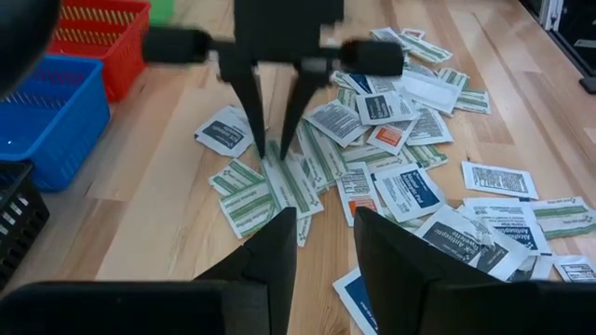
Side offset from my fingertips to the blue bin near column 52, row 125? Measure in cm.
left by 18.5 centimetres
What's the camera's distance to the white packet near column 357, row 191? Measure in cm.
roughly 25.8 centimetres
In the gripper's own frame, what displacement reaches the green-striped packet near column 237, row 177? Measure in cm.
left by 6.5 centimetres; down by 3.9 centimetres; forward by 14.6 centimetres
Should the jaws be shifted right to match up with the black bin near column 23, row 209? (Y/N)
N
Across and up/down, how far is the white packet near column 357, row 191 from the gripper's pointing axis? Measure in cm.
right by 3.8 centimetres; down by 5.0 centimetres
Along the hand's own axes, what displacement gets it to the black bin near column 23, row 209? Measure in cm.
left by 19.3 centimetres; down by 3.6 centimetres; forward by 7.9 centimetres
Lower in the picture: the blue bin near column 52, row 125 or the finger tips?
the finger tips
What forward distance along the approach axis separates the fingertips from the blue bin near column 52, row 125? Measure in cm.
roughly 11.1 centimetres
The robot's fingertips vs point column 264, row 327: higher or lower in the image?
higher
